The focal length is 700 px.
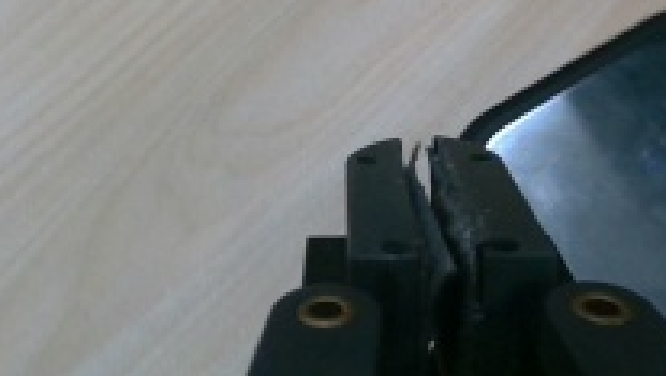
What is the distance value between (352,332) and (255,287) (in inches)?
5.31

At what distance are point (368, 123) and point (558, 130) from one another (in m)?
0.060

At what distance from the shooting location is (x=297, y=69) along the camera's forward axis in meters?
0.233

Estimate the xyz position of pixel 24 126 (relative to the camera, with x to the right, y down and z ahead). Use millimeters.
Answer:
(-99, -20, 228)

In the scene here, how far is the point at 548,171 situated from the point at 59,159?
0.152 metres

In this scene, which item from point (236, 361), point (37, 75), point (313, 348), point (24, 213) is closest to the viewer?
point (313, 348)

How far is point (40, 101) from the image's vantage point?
0.762 feet

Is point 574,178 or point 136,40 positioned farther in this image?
point 136,40

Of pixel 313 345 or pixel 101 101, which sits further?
pixel 101 101

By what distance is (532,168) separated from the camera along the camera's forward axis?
21.3cm

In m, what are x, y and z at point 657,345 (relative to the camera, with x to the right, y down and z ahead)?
(0.031, 0.015, 0.067)

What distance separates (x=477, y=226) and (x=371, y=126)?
0.459 feet

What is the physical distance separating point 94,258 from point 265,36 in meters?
0.091

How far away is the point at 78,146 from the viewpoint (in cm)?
22.4

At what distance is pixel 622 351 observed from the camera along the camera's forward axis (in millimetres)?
66

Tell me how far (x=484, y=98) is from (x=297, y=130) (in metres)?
0.062

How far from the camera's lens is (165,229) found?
0.211 m

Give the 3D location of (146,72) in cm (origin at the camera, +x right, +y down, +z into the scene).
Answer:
(-6.2, -3.9, 23.5)

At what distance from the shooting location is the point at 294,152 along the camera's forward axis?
0.220 metres

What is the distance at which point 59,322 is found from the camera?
20.1cm

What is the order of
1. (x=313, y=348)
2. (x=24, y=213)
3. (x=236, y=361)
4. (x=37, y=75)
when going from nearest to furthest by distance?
1. (x=313, y=348)
2. (x=236, y=361)
3. (x=24, y=213)
4. (x=37, y=75)

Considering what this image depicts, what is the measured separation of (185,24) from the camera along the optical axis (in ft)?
0.798

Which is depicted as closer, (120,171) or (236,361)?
(236,361)
